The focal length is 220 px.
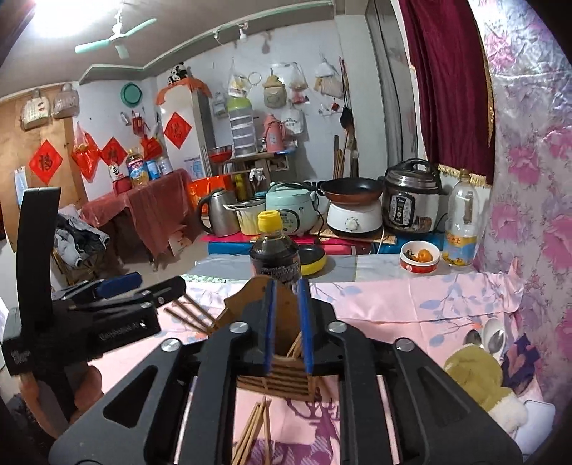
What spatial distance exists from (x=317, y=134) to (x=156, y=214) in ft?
5.773

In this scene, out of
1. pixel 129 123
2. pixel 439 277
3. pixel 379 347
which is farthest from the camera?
pixel 129 123

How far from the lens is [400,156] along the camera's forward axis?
73.21 inches

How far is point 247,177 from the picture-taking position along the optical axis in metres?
2.063

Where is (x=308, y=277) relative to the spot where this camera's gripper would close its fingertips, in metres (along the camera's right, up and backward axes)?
(0.063, -0.106, -0.497)

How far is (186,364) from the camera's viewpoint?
0.063m

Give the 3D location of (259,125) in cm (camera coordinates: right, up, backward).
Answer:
(-29.8, 111.6, -219.2)

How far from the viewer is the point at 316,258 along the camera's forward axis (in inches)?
25.65

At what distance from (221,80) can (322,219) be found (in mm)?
2245

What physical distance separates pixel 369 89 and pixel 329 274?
6.269ft

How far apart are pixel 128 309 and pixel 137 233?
169.5 cm

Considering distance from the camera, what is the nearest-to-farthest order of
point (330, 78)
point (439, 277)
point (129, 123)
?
1. point (439, 277)
2. point (330, 78)
3. point (129, 123)

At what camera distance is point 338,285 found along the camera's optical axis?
535 millimetres

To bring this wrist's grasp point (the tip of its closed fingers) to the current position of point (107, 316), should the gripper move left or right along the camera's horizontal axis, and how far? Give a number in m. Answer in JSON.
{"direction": "left", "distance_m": 0.108}

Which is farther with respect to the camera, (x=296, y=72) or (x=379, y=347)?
(x=296, y=72)

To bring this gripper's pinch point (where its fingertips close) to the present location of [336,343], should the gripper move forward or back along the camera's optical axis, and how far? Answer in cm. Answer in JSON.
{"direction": "back", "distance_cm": 5.5}

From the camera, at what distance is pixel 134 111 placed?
209.8 cm

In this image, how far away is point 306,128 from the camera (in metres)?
2.166

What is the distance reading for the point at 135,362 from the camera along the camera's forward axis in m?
0.323

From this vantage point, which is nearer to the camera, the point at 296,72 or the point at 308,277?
the point at 308,277

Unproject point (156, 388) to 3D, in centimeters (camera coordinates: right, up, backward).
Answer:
(-3.9, -4.8, -4.4)

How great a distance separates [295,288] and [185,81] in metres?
2.547

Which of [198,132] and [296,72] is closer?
[296,72]

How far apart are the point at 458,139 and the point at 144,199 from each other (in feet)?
6.504

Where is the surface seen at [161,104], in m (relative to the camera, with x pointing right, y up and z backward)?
(-1.481, 1.468, -2.002)

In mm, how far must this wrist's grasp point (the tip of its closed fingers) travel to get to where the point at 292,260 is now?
181

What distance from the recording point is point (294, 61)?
1.843 m
